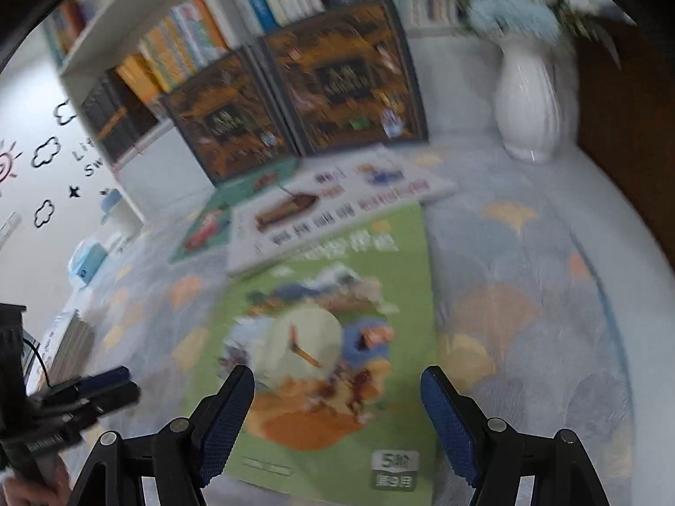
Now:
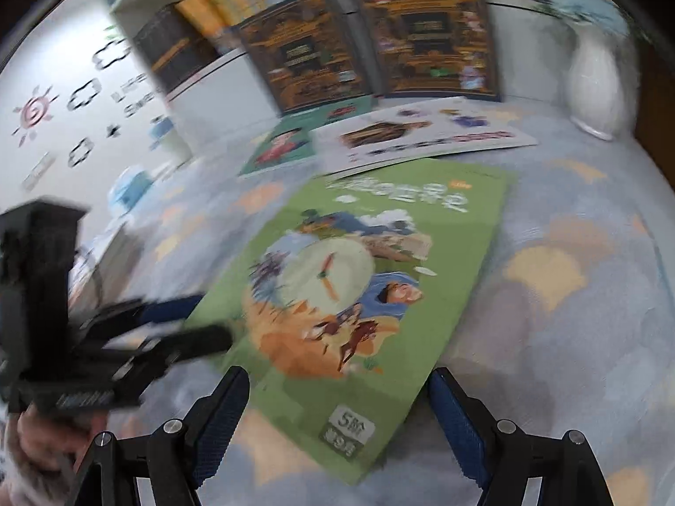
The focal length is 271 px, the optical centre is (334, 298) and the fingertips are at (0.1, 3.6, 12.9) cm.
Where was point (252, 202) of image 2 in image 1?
[179, 299]
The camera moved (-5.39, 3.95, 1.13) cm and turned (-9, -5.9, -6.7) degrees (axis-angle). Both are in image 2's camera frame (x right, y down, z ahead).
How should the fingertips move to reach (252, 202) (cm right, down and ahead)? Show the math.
Same point in image 1: (179, 299)
Lens distortion: too large to triangulate
Depth ≈ 26.4 cm
Right of the camera ≈ -8.7 cm
Down from the camera ≈ -10.1 cm
From the fingertips = (right, down, depth) - fingertips = (-8.7, -10.1, 26.4) - (0.1, 3.6, 12.9) = (-8.8, -13.7, 13.5) cm
If I closed now, would that point be between the fingertips? no
